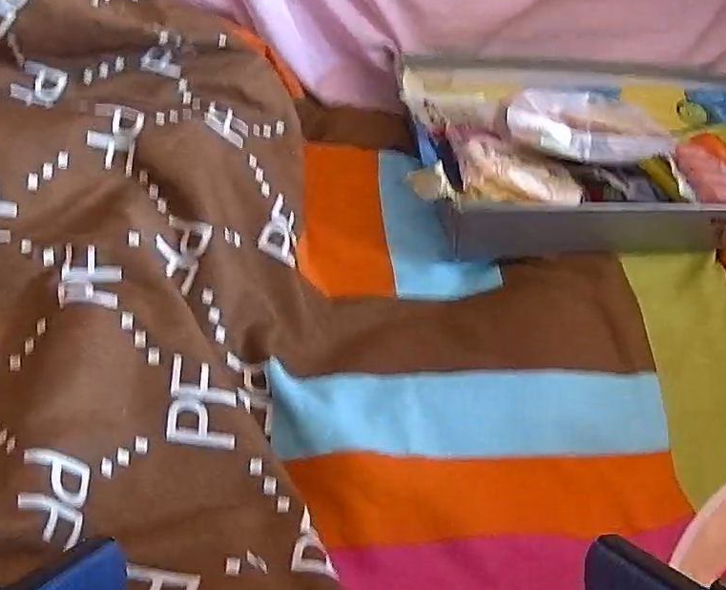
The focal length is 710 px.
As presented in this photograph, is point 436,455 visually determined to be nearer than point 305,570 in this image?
No

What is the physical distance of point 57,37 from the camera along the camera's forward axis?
0.329 metres

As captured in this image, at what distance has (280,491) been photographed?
0.257m

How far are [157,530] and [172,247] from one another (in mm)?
139

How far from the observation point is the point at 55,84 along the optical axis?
1.157 feet

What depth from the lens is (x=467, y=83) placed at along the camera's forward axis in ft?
1.879

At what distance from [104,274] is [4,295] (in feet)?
0.147

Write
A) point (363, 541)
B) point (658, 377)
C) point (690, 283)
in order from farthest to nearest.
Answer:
point (690, 283) > point (658, 377) > point (363, 541)

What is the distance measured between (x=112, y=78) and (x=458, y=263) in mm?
218

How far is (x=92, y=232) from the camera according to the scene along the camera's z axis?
0.292 metres

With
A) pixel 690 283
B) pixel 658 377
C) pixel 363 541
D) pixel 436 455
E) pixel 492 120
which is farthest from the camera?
pixel 492 120

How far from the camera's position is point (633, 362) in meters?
0.344

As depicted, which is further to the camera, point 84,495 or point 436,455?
point 436,455

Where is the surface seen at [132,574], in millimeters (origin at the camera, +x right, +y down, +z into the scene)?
(-74, 87, 206)

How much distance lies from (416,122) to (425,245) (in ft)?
0.290

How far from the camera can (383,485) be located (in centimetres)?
27.6

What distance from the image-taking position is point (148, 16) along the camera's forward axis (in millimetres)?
423

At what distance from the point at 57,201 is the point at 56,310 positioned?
6.7 cm

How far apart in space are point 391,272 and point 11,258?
19.9 cm

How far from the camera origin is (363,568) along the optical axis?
250 mm

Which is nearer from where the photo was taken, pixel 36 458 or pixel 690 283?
pixel 36 458

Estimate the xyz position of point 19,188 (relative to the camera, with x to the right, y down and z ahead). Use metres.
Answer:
(-0.158, -0.052, 0.303)

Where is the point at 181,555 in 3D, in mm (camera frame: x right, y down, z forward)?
(-59, 84, 217)
